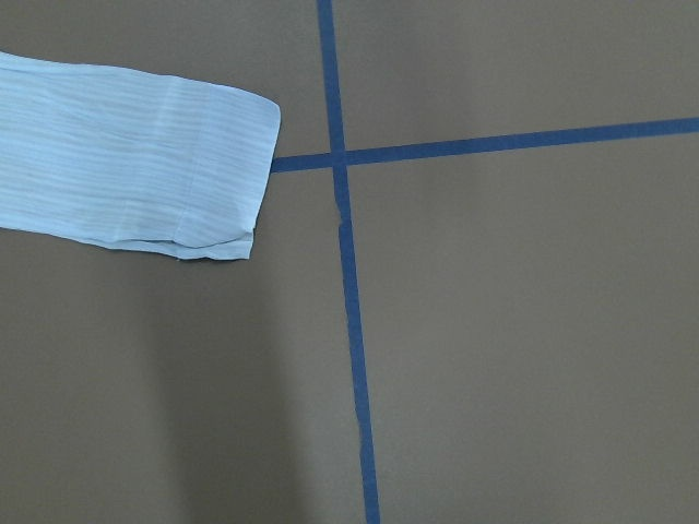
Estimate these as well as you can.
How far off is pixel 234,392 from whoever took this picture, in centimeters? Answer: approx. 35.3 centimeters
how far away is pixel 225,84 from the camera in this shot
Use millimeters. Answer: approx. 343 millimeters
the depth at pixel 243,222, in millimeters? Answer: approx. 343 millimeters
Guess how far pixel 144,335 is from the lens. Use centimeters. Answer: approx. 35.0 centimeters
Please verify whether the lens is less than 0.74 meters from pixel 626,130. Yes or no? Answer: yes
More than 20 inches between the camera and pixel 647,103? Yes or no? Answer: no
